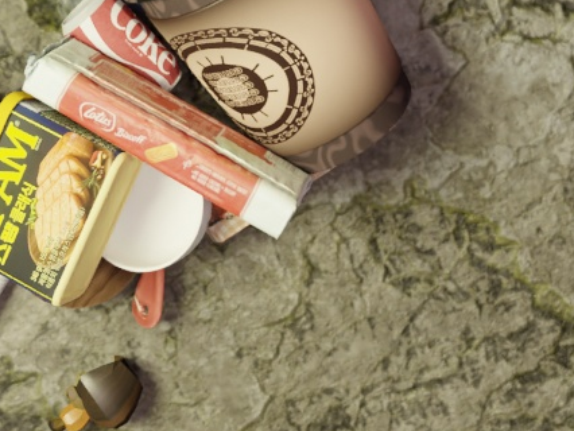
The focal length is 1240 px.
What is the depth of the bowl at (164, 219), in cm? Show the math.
Edges: (173, 179), (132, 272)
Actual span ≈ 8.2 cm
Span in pixels = √((173 - 132)² + (272 - 179)²) = 102 px
Distance = focal length × actual span / span in pixels = 1240 × 8.2 / 102 = 99.7 cm
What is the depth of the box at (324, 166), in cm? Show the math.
Edges: (208, 234), (373, 125)
Actual span ≈ 16.4 cm
Span in pixels = √((373 - 208)² + (234 - 125)²) = 198 px
Distance = focal length × actual span / span in pixels = 1240 × 16.4 / 198 = 102.7 cm
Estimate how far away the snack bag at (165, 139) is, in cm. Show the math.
Edges: (37, 55), (296, 210)
Actual span ≈ 22.7 cm
Span in pixels = √((296 - 37)² + (210 - 55)²) = 302 px
Distance = focal length × actual span / span in pixels = 1240 × 22.7 / 302 = 93.2 cm
